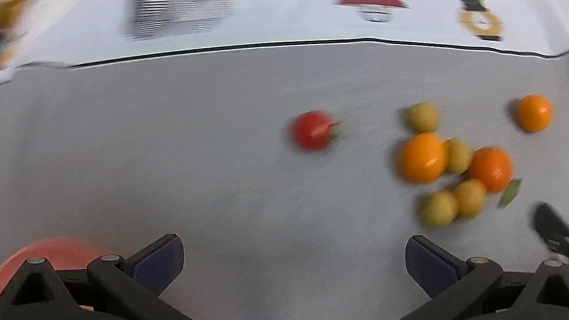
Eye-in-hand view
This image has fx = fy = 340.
If someone slid the green leaf over to the red tomato @ x=312, y=129, would it travel up or down in the frame? Format: JSON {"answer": "up"}
To put the green leaf where the red tomato @ x=312, y=129 is, should it go right or left in the photo? Format: JSON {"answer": "left"}
Relative position in the image: is the pale yellow fruit @ x=470, y=193 right or left of the red tomato @ x=312, y=129? Format: JSON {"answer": "right"}
I need to know whether the red tomato @ x=312, y=129 is too wide for fingers that open to 0.02m. Is it? Format: JSON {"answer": true}
In the image, is the red tomato @ x=312, y=129 down or up with respect to the pale yellow fruit @ x=470, y=193? Format: JSON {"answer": "up"}
